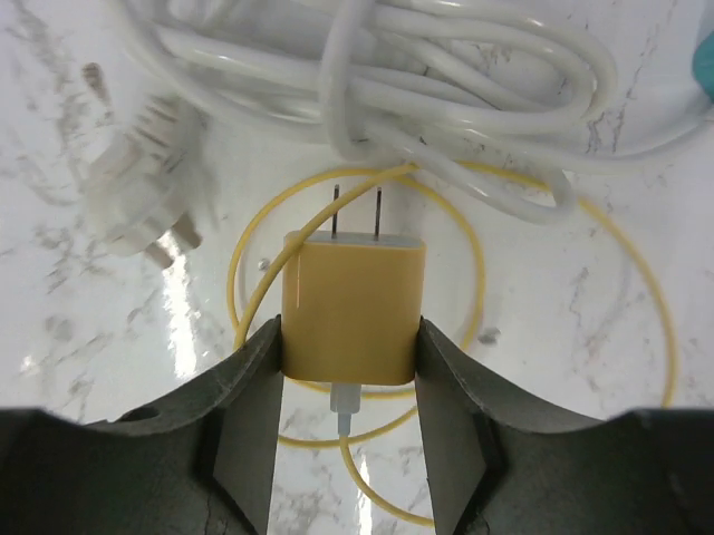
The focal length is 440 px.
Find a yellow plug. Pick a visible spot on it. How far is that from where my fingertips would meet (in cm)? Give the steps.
Where the fingertips would meet: at (349, 329), depth ≈ 14.9 cm
Yellow plug: at (353, 284), depth ≈ 12.2 cm
Ahead = object depth - fingertip depth = 12.2 - 14.9 = -2.7 cm
Right of the fingertips ≈ 0.1 cm
Down from the fingertips ≈ -1.6 cm
Distance = √(ahead² + right² + down²) = √((-2.7)² + 0.1² + (-1.6)²) = 3.1 cm
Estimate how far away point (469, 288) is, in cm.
19.5
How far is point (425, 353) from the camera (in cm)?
11.9
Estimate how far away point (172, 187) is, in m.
0.15
